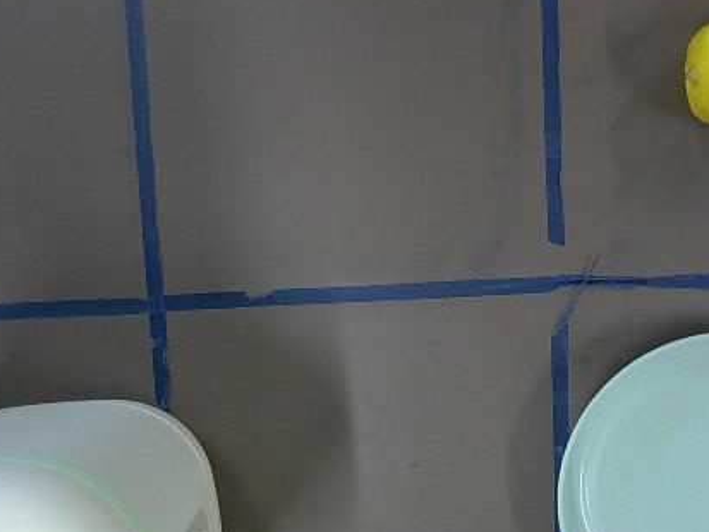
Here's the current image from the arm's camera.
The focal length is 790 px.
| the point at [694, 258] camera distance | 46.4 cm |
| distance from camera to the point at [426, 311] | 47.9 cm |
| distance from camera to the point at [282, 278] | 48.5 cm |
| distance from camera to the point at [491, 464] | 48.2 cm |
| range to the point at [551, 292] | 47.2 cm |
